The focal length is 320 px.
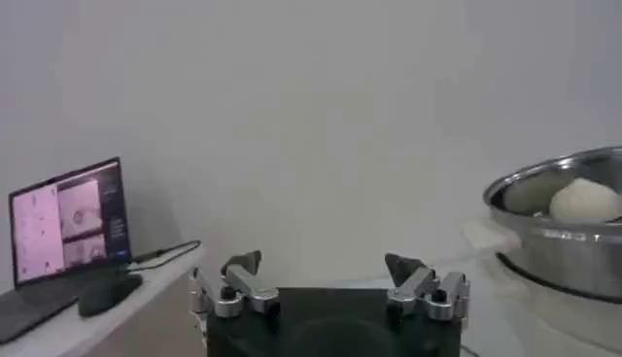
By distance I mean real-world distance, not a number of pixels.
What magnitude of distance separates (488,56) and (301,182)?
0.469 meters

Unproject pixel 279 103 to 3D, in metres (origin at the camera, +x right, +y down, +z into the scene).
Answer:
(-0.068, -0.175, 0.744)

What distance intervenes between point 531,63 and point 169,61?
79.2cm

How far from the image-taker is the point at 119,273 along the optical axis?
0.658 m

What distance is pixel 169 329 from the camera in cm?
91.3

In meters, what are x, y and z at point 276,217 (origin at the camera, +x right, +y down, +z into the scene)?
(-0.080, 0.097, 0.796)

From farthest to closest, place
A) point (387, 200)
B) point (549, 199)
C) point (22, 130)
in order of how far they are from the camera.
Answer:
point (22, 130), point (387, 200), point (549, 199)

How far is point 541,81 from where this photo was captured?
2.016ft

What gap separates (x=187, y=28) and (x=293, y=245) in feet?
1.921

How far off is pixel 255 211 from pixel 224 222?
92 millimetres

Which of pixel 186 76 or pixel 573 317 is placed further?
pixel 186 76

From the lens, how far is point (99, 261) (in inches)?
28.51

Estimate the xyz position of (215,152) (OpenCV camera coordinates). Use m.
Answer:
(-0.233, -0.065, 0.799)

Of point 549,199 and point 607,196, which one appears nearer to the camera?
point 607,196

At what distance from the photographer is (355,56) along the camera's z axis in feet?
2.258

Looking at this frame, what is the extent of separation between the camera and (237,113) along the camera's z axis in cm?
77.0

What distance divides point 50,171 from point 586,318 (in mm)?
1174

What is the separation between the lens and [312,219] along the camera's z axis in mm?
778

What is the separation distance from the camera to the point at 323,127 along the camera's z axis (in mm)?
733

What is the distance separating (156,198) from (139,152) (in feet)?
0.421

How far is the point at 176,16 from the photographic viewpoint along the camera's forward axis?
0.760 meters

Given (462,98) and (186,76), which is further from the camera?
(186,76)

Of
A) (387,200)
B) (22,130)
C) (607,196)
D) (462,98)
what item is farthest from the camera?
(22,130)
